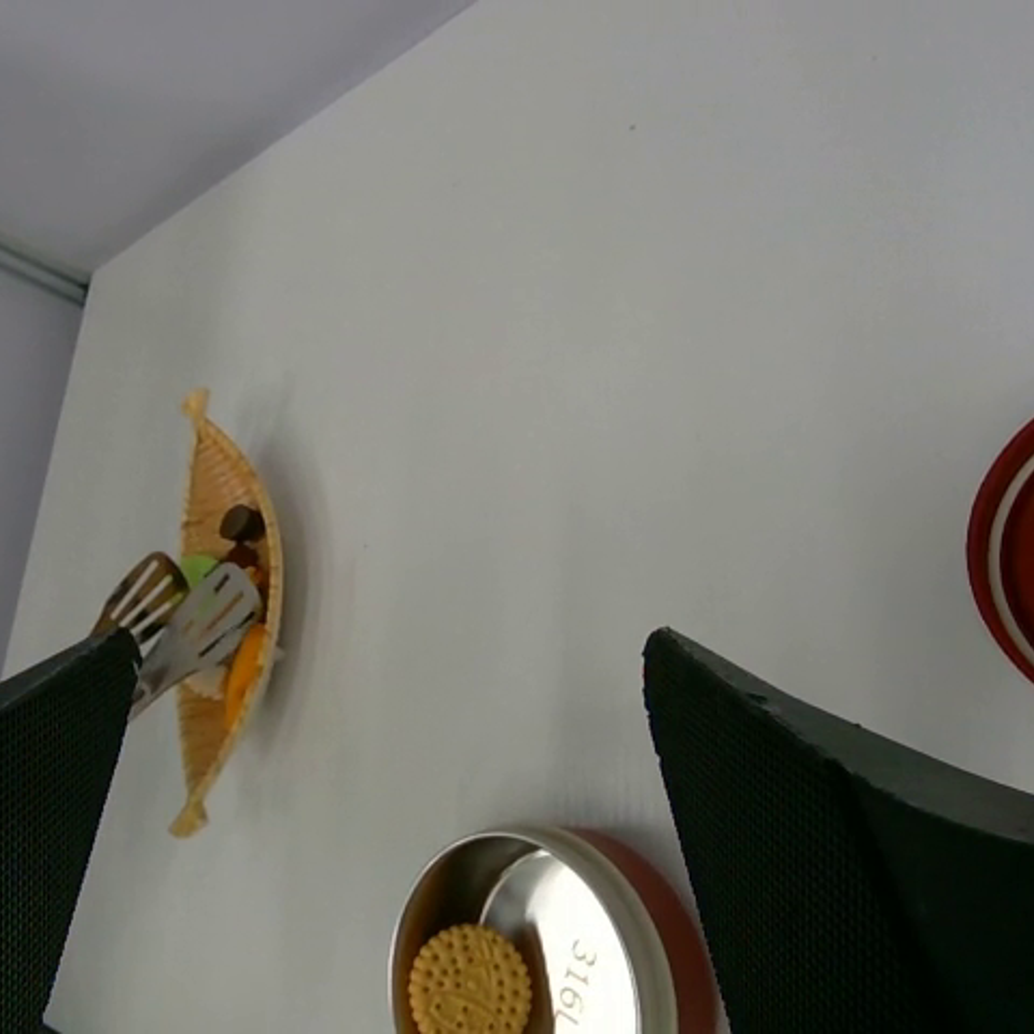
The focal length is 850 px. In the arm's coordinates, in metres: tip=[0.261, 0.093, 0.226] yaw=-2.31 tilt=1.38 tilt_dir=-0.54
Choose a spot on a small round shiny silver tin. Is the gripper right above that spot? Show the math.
Small round shiny silver tin: at (599, 888)
Where the gripper would land: (818, 770)
Error right in the image: about -0.063 m
Error up in the image: about -0.038 m
Image right, in the arm's axes = (cos(yaw), sin(yaw)) = (cos(-2.31), sin(-2.31)) = (-0.674, -0.739)
Image up, in the arm's axes = (-sin(yaw), cos(yaw)) = (0.739, -0.674)
Move = error right * image right + error up * image up = -0.063 * (-0.674, -0.739) + (-0.038) * (0.739, -0.674) = (0.014, 0.072) m
Goal = tip + move = (0.261, 0.093) + (0.014, 0.072) = (0.275, 0.165) m
Length of the move = sqrt(0.014^2 + 0.072^2) = 0.073 m
Lined up (within 0.02 m)? 0.073 >= 0.02, so no
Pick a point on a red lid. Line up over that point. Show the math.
Red lid: at (1030, 550)
Where the gripper would land: (818, 770)
Error right in the image: about 0.079 m
Error up in the image: about 0.057 m
Image right, in the arm's axes = (cos(yaw), sin(yaw)) = (cos(-2.31), sin(-2.31)) = (-0.674, -0.739)
Image up, in the arm's axes = (-sin(yaw), cos(yaw)) = (0.739, -0.674)
Move = error right * image right + error up * image up = 0.079 * (-0.674, -0.739) + 0.057 * (0.739, -0.674) = (-0.011, -0.097) m
Goal = tip + move = (0.261, 0.093) + (-0.011, -0.097) = (0.250, -0.004) m
Length of the move = sqrt((-0.011)^2 + (-0.097)^2) = 0.098 m
Lined up to begin with (within 0.02 m)? 0.098 >= 0.02, so no
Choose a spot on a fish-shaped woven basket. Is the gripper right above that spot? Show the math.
Fish-shaped woven basket: at (225, 483)
Where the gripper would land: (818, 770)
Error right in the image: about -0.335 m
Error up in the image: about 0.217 m
Image right, in the arm's axes = (cos(yaw), sin(yaw)) = (cos(-2.31), sin(-2.31)) = (-0.674, -0.739)
Image up, in the arm's axes = (-sin(yaw), cos(yaw)) = (0.739, -0.674)
Move = error right * image right + error up * image up = -0.335 * (-0.674, -0.739) + 0.217 * (0.739, -0.674) = (0.386, 0.101) m
Goal = tip + move = (0.261, 0.093) + (0.386, 0.101) = (0.647, 0.194) m
Length of the move = sqrt(0.386^2 + 0.101^2) = 0.399 m
Lined up (within 0.02 m)? 0.399 >= 0.02, so no
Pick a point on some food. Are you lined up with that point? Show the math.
Food: at (470, 979)
Where the gripper would land: (818, 770)
Error right in the image: about -0.134 m
Error up in the image: about -0.070 m
Image right, in the arm's axes = (cos(yaw), sin(yaw)) = (cos(-2.31), sin(-2.31)) = (-0.674, -0.739)
Image up, in the arm's axes = (-sin(yaw), cos(yaw)) = (0.739, -0.674)
Move = error right * image right + error up * image up = -0.134 * (-0.674, -0.739) + (-0.070) * (0.739, -0.674) = (0.039, 0.146) m
Goal = tip + move = (0.261, 0.093) + (0.039, 0.146) = (0.300, 0.239) m
Length of the move = sqrt(0.039^2 + 0.146^2) = 0.151 m
Lined up (within 0.02 m)? 0.151 >= 0.02, so no
